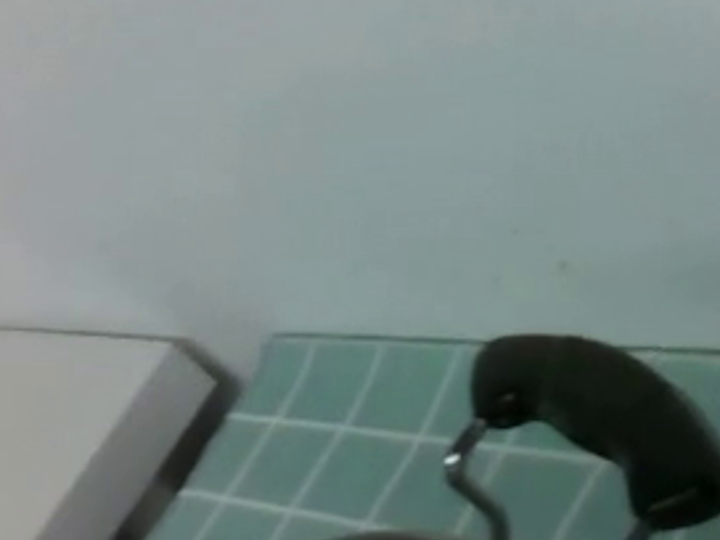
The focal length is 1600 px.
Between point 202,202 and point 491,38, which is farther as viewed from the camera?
point 202,202

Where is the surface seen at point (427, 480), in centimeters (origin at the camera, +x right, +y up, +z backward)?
(2.6, -8.1, -61.0)

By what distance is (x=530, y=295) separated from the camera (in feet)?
1.891

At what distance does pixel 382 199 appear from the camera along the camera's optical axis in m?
0.570

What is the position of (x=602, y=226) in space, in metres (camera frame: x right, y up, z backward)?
(0.078, 0.014, -0.513)

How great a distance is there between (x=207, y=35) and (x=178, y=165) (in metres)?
0.103

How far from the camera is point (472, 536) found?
0.574m

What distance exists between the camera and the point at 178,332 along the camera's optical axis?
790 mm

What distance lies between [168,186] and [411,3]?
21.6 cm

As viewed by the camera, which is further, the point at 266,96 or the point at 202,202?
the point at 202,202

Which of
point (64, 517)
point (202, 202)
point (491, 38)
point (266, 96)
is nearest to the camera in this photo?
point (491, 38)

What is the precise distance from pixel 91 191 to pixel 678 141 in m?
0.317

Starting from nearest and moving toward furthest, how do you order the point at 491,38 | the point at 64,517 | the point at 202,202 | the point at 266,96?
the point at 491,38 < the point at 266,96 < the point at 202,202 < the point at 64,517

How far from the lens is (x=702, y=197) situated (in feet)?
1.543

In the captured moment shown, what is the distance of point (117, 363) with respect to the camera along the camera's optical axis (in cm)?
83.9

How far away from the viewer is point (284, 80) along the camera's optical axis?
53.4 cm

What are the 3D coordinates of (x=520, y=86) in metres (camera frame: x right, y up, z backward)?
(0.046, 0.054, -0.466)

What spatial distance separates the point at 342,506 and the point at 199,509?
88 mm

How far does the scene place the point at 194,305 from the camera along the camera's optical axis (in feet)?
2.458

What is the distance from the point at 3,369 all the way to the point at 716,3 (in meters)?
0.617

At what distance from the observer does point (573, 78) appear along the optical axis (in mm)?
450

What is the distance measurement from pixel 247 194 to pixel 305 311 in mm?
88
